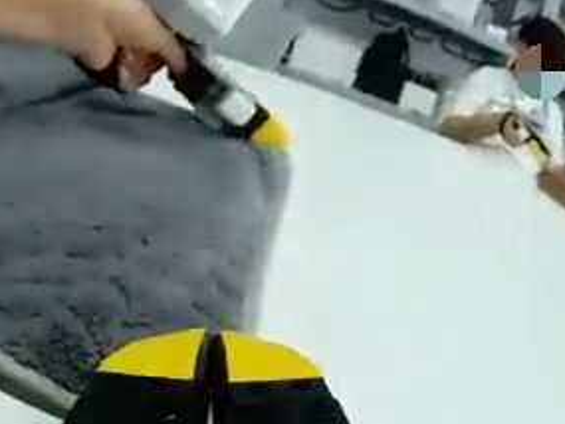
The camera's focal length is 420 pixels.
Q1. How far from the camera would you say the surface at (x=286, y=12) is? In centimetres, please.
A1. Approx. 193.5 centimetres.

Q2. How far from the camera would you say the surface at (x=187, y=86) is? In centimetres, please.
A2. Approx. 29.5 centimetres.

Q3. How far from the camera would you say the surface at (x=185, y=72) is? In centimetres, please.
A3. Approx. 28.8 centimetres.

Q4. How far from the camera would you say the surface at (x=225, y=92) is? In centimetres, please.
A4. Approx. 30.3 centimetres.

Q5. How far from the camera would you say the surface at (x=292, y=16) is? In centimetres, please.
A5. Approx. 194.1 centimetres.

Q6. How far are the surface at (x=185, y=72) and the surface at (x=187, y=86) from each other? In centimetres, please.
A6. Approx. 1.1 centimetres.

